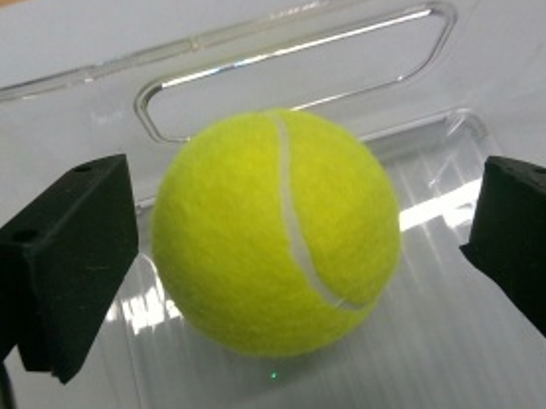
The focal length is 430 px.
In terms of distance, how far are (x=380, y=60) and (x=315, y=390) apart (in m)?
0.13

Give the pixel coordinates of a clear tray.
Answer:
(44, 137)

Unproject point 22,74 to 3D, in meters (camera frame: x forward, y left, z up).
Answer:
(0.188, 0.109, 0.057)

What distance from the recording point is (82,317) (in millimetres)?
78

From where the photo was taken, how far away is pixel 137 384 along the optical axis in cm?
14.3

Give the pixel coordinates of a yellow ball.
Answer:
(277, 234)

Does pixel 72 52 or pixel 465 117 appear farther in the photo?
pixel 72 52

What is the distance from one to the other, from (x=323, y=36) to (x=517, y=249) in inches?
5.14

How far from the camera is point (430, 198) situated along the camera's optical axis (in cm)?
15.9

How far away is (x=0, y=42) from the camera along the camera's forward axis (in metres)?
0.19

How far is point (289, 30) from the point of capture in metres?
0.19

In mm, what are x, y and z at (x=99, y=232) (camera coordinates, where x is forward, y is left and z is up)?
(85, 35, -6)

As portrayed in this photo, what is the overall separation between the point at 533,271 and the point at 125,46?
0.18m

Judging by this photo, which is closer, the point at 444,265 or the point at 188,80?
the point at 444,265

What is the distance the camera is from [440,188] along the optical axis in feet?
0.53

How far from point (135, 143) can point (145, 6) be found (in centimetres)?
6.8

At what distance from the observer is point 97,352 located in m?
0.15

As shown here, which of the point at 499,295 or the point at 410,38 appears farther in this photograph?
the point at 410,38

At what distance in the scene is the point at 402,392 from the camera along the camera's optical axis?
5.43 inches
